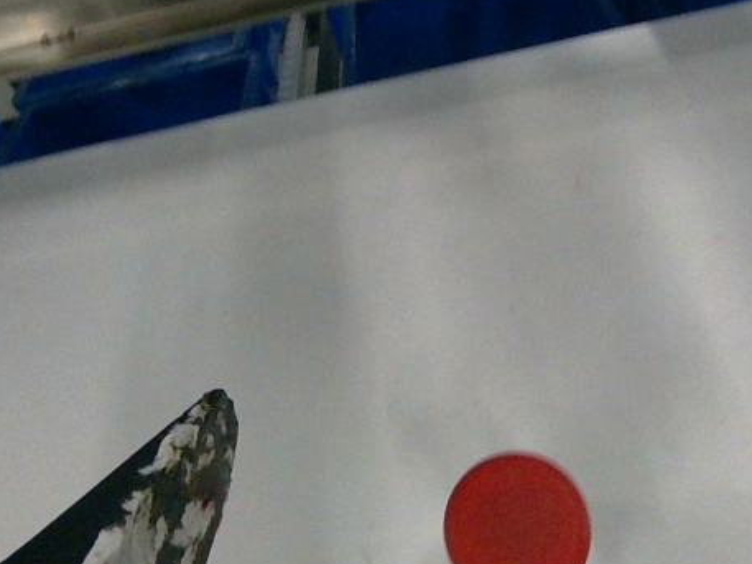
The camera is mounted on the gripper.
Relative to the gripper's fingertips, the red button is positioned 0.8 cm right, 7.6 cm down and 3.7 cm forward.
